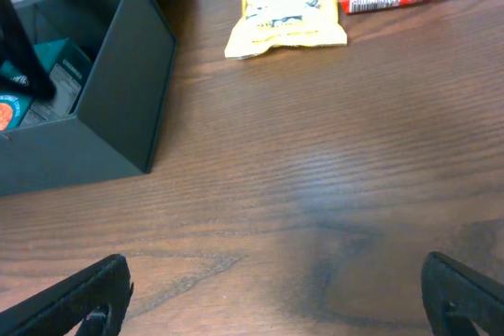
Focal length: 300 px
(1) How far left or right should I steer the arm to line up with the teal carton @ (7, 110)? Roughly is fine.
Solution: 25 cm left
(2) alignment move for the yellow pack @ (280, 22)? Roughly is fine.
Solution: 1 cm right and 8 cm up
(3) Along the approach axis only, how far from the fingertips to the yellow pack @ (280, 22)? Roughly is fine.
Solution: roughly 23 cm
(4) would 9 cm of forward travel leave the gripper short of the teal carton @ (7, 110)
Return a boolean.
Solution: true
